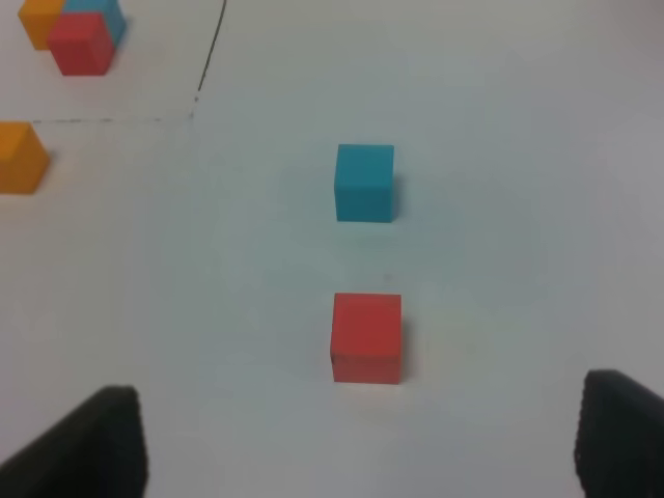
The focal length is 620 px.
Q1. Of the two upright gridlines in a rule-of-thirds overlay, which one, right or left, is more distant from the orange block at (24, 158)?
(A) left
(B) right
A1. B

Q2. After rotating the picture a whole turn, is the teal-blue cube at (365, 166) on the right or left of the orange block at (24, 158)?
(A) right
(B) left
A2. A

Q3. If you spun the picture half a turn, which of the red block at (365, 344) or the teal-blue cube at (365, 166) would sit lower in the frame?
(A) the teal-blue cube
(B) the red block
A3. A

